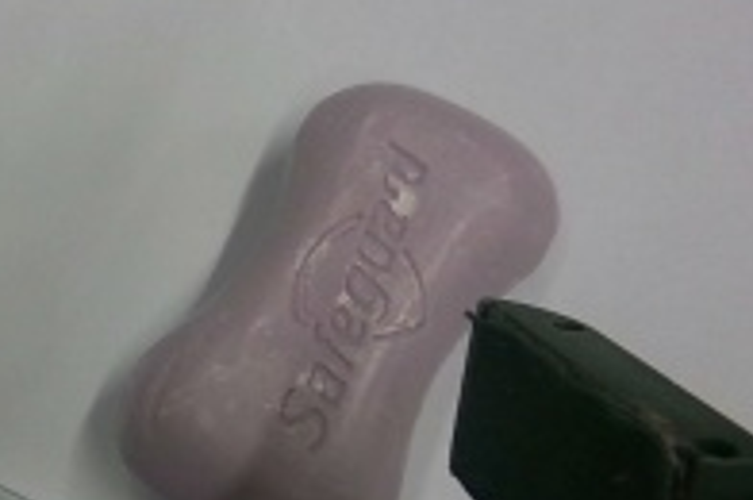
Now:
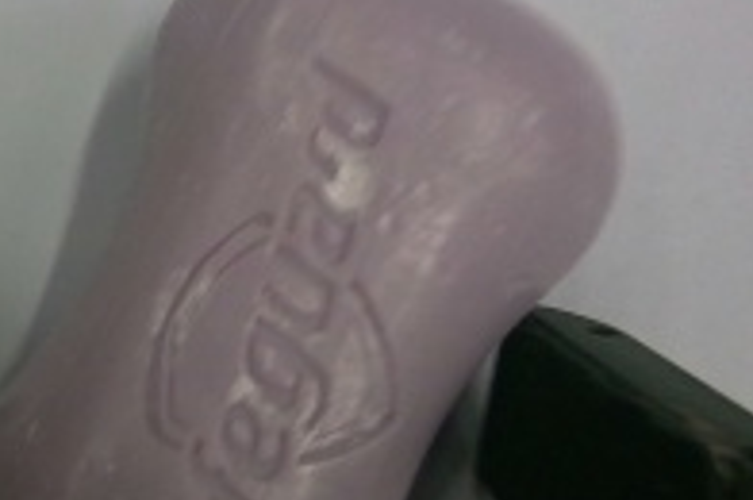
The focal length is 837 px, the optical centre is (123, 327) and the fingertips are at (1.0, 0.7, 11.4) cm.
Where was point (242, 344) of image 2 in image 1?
[343, 277]
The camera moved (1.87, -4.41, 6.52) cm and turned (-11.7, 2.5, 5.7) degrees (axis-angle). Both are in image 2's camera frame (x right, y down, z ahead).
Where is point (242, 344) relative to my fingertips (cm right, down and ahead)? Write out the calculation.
Match in image 1: (343, 277)
Lens distortion: small
Without the rotation = (343, 277) rotated by (11.7, -2.5, -5.7) degrees = (297, 82)
Shift in y = 82 - 344 = -262 px
Pixels from centre = 82 - 327 = -245 px
Depth = (focal length × move down - pixels from centre × move ahead) / shift = (837 × (-4.41) - (-245) × 6.52) / (-262) = (-3691.17 - (-1597.4)) / (-262) = -2093.77 / (-262) = 8.0 cm
Right of the camera = (x - centre x) × depth / focal length = (242 - 123) × 8.0 / 837 = 1.1 cm
Down from the camera = (y - centre y) × depth / focal length = (344 - 327) × 8.0 / 837 = 0.2 cm
Offset = (right, down, depth) - fingertips = (1.1, 0.2, 8.0) - (1.0, 0.7, 11.4) = (0.1, -0.5, -3.4) cm
Is that point where the fingertips would close? maybe
